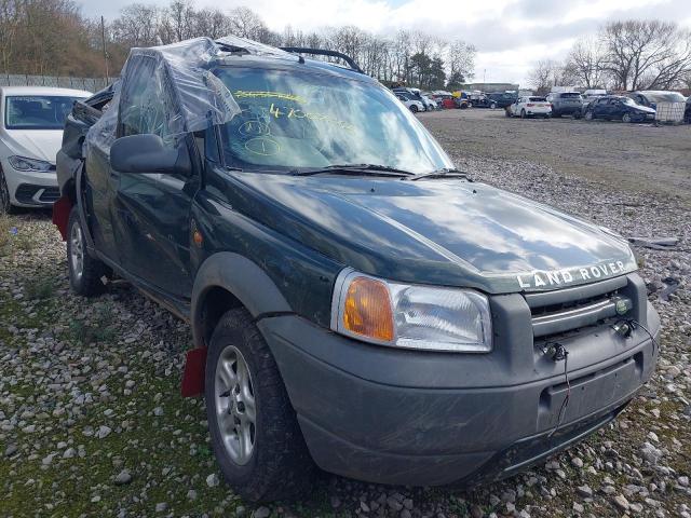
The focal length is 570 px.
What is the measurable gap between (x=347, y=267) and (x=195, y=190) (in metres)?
1.21

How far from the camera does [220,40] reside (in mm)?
3967

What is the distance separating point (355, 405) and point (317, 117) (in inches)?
75.7

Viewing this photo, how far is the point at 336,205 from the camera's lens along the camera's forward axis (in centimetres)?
244

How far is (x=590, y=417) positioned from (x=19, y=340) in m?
3.80

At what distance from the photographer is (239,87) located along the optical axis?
10.6 feet

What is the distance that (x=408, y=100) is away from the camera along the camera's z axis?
147ft

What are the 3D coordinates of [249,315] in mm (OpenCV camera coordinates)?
(-406, 241, 2439)

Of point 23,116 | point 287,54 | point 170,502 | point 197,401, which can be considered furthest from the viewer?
point 23,116

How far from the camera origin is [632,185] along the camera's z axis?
39.7 ft

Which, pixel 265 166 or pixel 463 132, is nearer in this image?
pixel 265 166

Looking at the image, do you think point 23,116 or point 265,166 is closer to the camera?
point 265,166

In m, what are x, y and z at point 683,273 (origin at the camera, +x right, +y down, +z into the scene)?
(3.53, 0.15, 5.98)

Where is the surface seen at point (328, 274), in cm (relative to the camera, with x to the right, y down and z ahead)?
(-6, 6, 207)

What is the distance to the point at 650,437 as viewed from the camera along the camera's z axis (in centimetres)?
315

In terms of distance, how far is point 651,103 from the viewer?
116 feet

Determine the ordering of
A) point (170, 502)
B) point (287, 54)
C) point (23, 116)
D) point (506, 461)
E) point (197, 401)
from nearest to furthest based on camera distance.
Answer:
point (506, 461) → point (170, 502) → point (197, 401) → point (287, 54) → point (23, 116)

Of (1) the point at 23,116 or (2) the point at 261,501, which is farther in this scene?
(1) the point at 23,116

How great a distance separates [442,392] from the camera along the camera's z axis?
1878 mm

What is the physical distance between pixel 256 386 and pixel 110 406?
4.93 feet

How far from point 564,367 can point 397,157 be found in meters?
1.72

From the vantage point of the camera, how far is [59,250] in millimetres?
6348

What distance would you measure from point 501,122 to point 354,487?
35237mm
